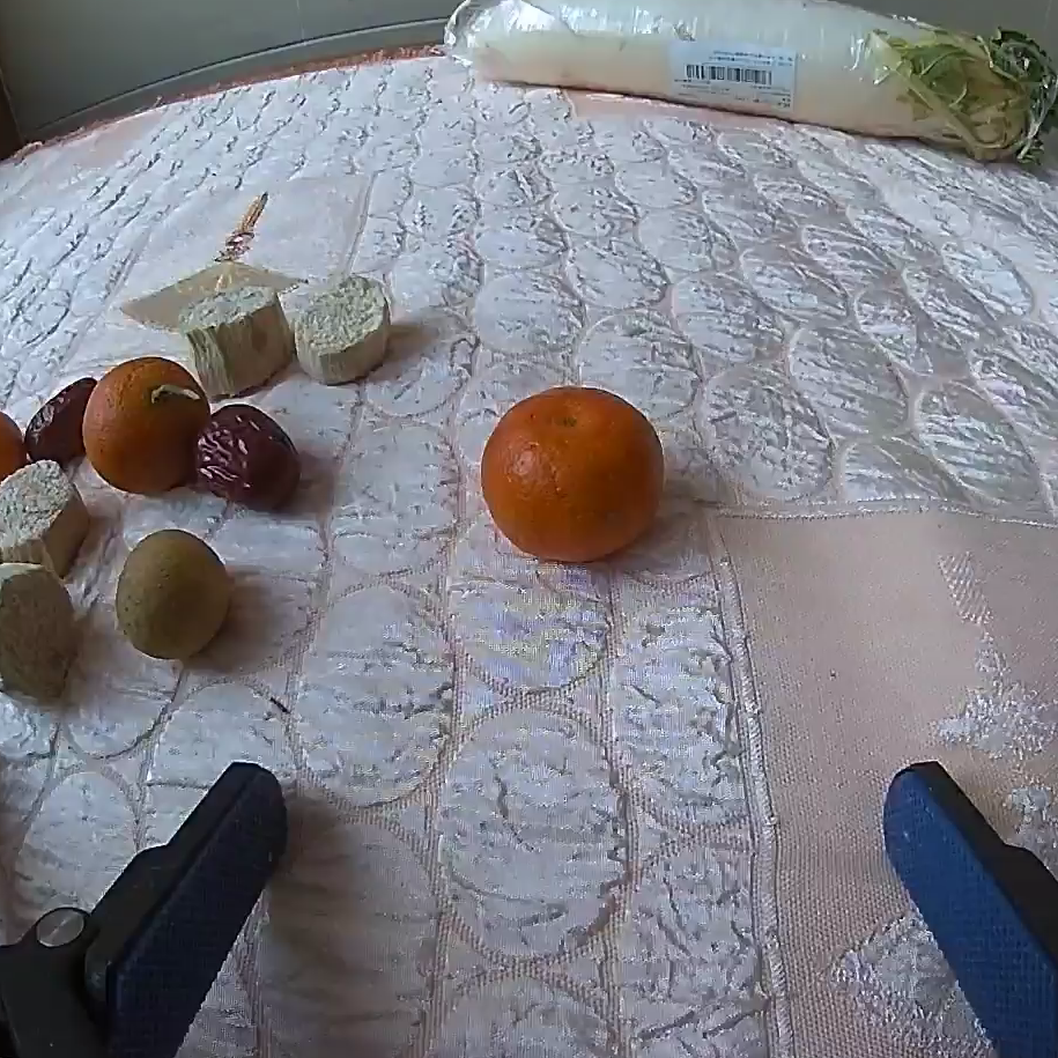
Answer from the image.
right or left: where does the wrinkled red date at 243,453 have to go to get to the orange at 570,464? right
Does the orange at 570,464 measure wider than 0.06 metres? nope
